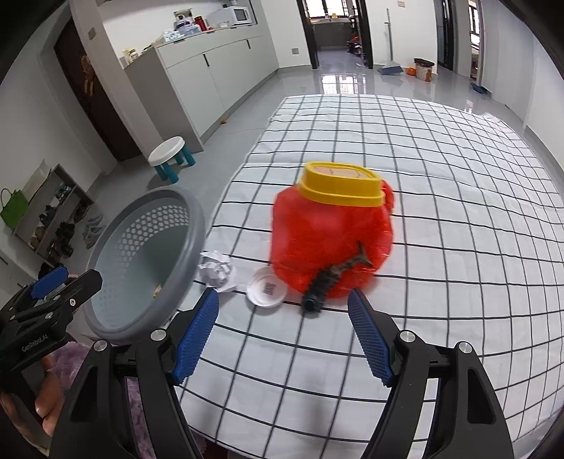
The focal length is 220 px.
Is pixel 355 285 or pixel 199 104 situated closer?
pixel 355 285

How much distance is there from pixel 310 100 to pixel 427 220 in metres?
0.42

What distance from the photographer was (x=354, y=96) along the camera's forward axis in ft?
1.44

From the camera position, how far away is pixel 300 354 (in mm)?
168

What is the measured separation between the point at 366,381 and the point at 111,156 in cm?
285.3

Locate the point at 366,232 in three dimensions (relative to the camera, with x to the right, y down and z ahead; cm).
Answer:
(6.9, -0.7, 17.0)

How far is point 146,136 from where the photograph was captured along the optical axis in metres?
1.28

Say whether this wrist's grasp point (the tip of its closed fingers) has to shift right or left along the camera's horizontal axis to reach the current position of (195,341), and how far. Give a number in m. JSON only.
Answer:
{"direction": "left", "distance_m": 0.038}

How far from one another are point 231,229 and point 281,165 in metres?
0.13

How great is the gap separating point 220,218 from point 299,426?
253 millimetres

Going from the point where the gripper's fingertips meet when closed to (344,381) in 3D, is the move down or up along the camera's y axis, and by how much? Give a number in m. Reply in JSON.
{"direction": "down", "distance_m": 0.079}

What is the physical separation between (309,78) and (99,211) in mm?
2528

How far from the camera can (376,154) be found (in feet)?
0.95

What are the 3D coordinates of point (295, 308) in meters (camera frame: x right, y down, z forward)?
(0.011, 0.062, 0.193)

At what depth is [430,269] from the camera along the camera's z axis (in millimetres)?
182

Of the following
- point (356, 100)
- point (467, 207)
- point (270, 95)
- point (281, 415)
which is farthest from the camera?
point (270, 95)

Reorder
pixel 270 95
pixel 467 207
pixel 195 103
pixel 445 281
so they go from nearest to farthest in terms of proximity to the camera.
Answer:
1. pixel 445 281
2. pixel 467 207
3. pixel 195 103
4. pixel 270 95

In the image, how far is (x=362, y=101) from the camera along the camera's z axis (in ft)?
1.35

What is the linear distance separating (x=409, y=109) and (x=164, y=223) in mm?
588

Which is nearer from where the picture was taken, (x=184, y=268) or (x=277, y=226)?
(x=277, y=226)

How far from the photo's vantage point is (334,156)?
0.989 feet

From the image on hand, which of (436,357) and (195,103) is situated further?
(195,103)

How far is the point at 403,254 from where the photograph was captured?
0.20 metres

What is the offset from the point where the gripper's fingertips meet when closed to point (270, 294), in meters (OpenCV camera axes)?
(-0.014, 0.015, 0.076)

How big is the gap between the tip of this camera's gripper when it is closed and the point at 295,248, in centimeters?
5.5

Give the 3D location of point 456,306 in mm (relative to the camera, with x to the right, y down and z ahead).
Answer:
(168, 63, 153)

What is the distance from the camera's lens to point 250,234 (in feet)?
0.82
